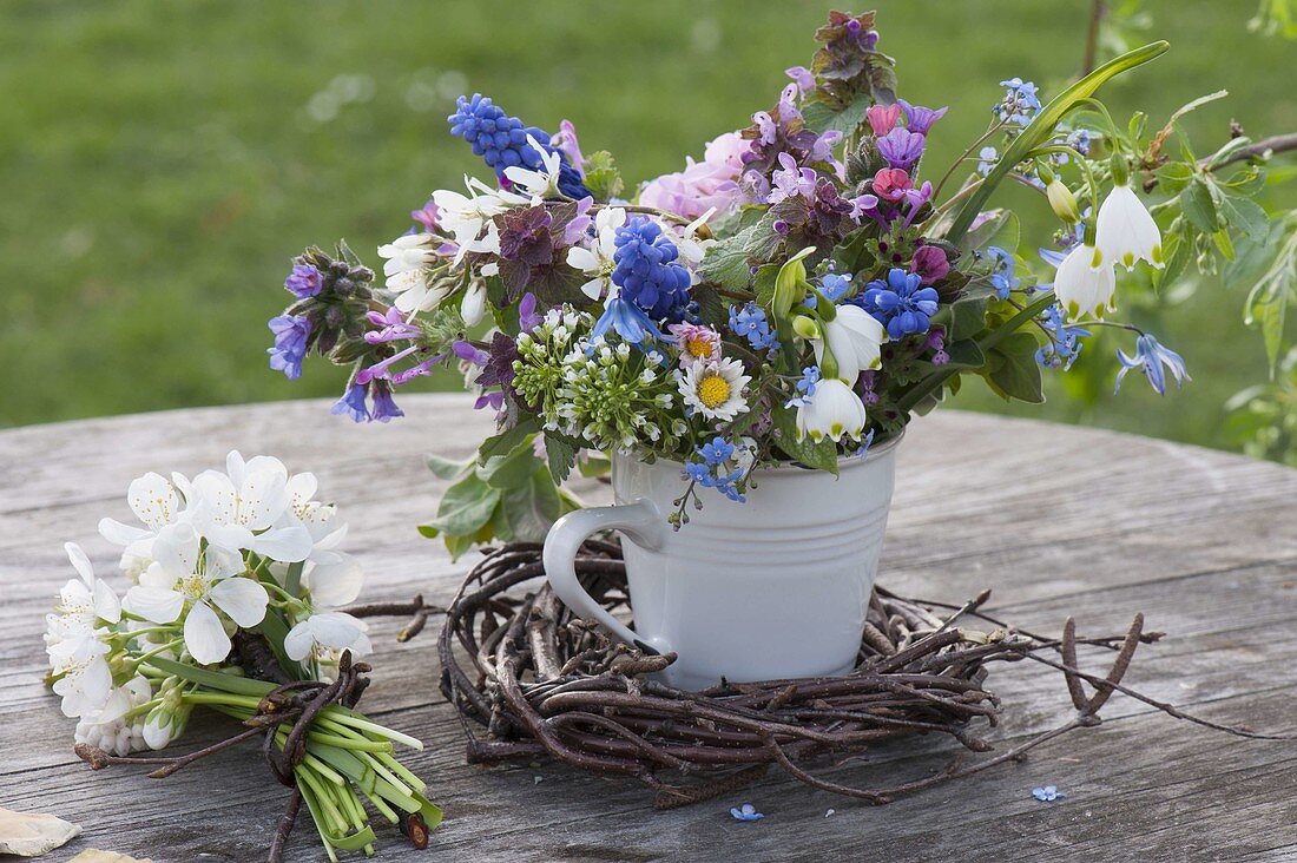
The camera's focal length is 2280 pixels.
The white ceramic cup near (739,567) length?
~96 millimetres

So how long's the cup rim near (795,465)?
~84 millimetres

In this picture, how far from the camera is the white ceramic cup near (739,567)?
~662 millimetres

